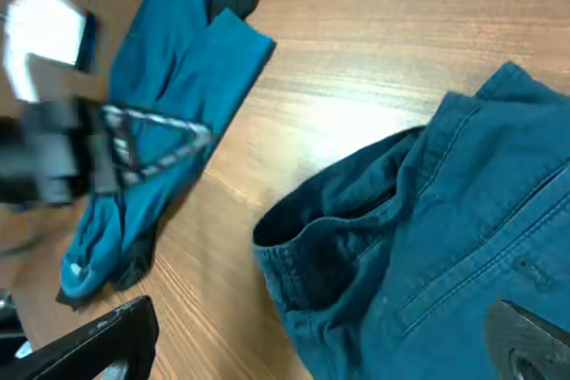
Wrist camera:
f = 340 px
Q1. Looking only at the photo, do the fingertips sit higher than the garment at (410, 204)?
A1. Nope.

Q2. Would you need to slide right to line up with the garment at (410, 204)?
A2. Yep.

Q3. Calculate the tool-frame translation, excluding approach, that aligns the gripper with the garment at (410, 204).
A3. Right: 6 centimeters / down: 4 centimeters.

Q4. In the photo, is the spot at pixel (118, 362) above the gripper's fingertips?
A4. Nope.

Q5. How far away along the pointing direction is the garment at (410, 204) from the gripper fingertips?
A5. About 14 centimeters.

